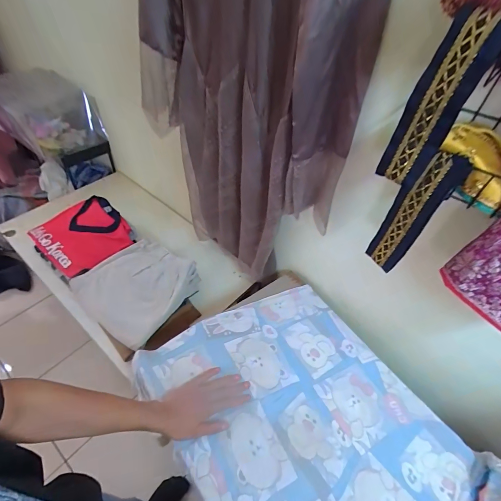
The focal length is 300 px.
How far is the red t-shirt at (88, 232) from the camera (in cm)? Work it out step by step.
Endpoints: (45, 259), (120, 214)
Real size: about 27.7 cm
Apparent size = sqrt((120 - 45)^2 + (259 - 214)^2) = 87 px
Distance = focal length * real size / apparent size = 300 * 27.7 / 87 = 95.5 cm
